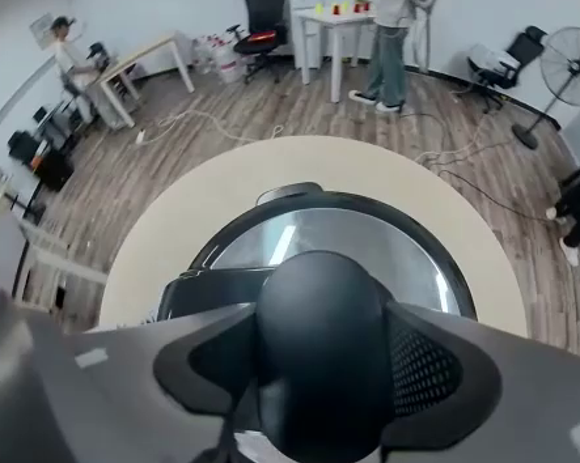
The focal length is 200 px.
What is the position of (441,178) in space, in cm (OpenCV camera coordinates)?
(113.7, -38.8, 118.3)

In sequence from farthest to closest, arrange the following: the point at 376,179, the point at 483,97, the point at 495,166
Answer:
the point at 483,97 → the point at 495,166 → the point at 376,179

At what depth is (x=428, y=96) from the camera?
61.47 inches

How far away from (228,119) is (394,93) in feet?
5.358

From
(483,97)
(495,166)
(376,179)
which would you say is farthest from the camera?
(483,97)

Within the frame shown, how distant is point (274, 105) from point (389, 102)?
114.9 cm

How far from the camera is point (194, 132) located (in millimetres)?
1840

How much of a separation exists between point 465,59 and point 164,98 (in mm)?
4167

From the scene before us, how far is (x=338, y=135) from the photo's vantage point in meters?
1.499

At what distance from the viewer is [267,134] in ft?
5.365

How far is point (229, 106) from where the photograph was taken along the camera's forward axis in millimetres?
1925

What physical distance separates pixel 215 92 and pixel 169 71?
6.122ft

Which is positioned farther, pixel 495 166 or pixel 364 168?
pixel 495 166

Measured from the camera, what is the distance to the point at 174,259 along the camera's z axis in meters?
0.430

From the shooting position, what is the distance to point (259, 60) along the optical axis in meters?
2.195

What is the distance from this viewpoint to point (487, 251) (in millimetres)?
313

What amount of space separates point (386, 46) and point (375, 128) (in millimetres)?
704

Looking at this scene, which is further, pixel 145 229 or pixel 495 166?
pixel 495 166

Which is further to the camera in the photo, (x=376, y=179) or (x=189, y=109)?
(x=189, y=109)

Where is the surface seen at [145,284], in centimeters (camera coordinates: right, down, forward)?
(-33.4, 12.6, 41.7)

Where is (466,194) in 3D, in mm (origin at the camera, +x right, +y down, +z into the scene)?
(1306, -256, 1098)

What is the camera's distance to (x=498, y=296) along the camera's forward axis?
0.904 feet

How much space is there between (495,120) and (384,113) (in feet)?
4.824
